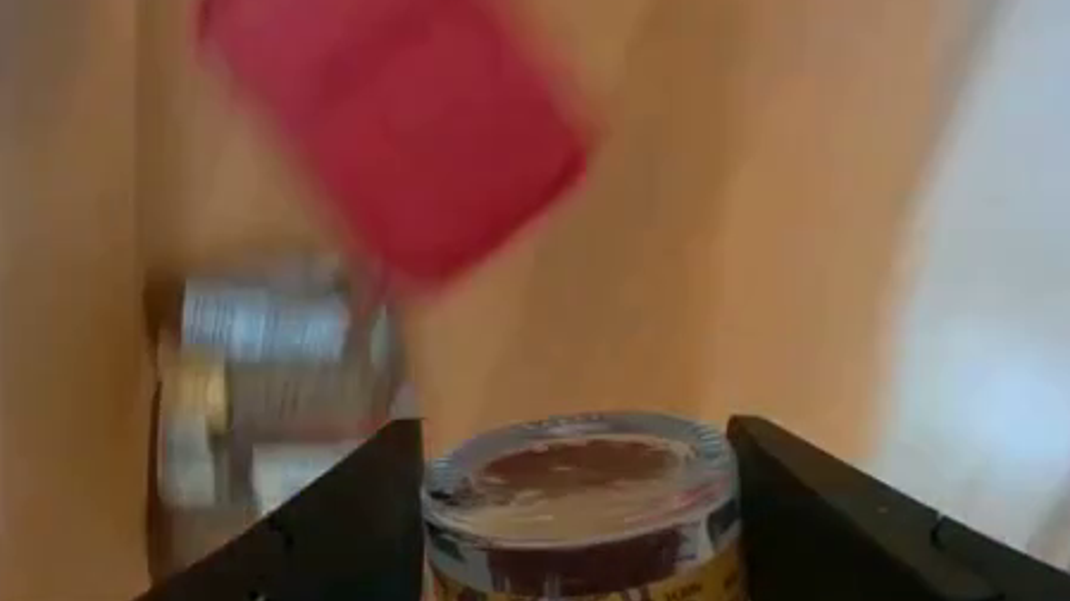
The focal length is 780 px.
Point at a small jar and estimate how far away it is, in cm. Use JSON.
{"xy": [582, 504], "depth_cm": 8.5}
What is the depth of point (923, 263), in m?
0.252
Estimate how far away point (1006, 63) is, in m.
0.244
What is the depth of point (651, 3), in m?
0.220
